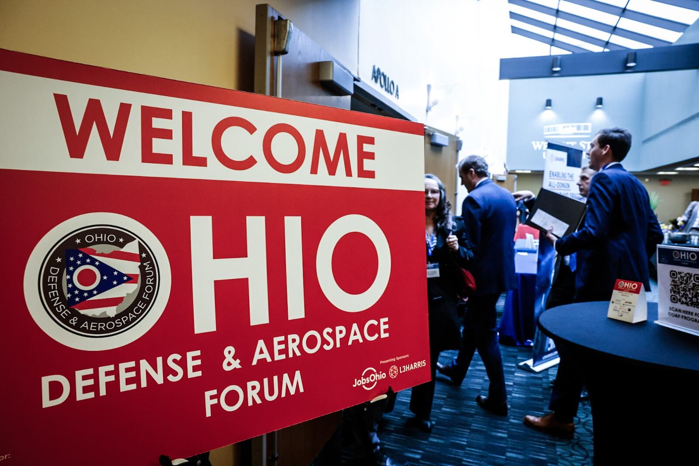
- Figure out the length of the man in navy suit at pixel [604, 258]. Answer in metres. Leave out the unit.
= 1.8
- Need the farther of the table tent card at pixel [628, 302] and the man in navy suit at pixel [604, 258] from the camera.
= man in navy suit
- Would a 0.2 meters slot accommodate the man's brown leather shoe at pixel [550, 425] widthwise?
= Yep
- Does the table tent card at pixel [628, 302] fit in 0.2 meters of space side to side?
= Yep
